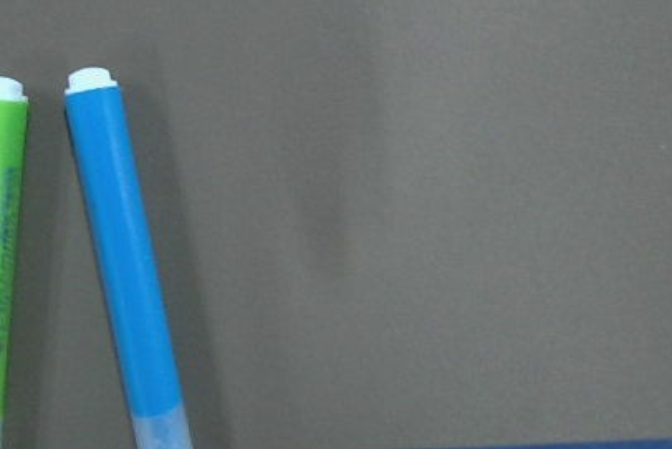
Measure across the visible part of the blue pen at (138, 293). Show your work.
True size: about 1.4 cm
Endpoints: (106, 300), (159, 289)
Size in pixels = sqrt((159 - 106)^2 + (300 - 289)^2) = 54 px
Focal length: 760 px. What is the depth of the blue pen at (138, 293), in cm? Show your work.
Depth = focal length * true size / size in pixels = 760 * 1.4 / 54 = 19.7 cm
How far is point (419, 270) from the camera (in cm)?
21.4
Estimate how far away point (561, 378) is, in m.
0.21
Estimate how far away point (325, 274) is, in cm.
21.4
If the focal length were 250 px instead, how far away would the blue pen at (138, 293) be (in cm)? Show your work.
Depth = focal length * true size / size in pixels = 250 * 1.4 / 54 = 6.5 cm
